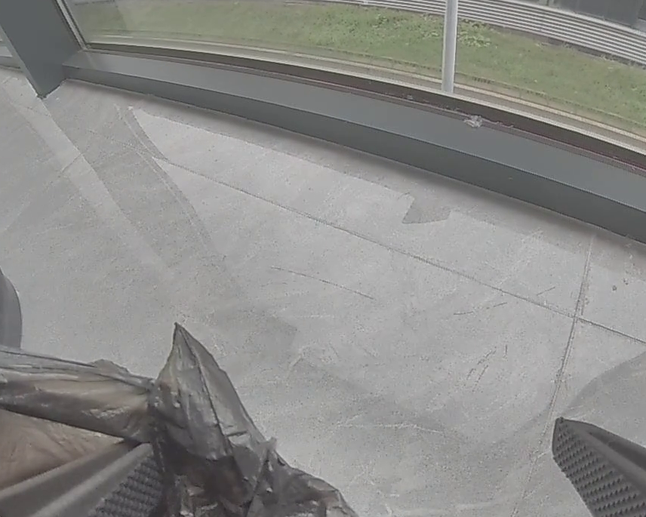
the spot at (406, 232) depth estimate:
43.8 centimetres
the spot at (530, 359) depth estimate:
34.3 centimetres
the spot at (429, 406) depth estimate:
34.1 centimetres
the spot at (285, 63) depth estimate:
55.9 centimetres
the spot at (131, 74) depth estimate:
66.3 centimetres
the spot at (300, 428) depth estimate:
34.9 centimetres
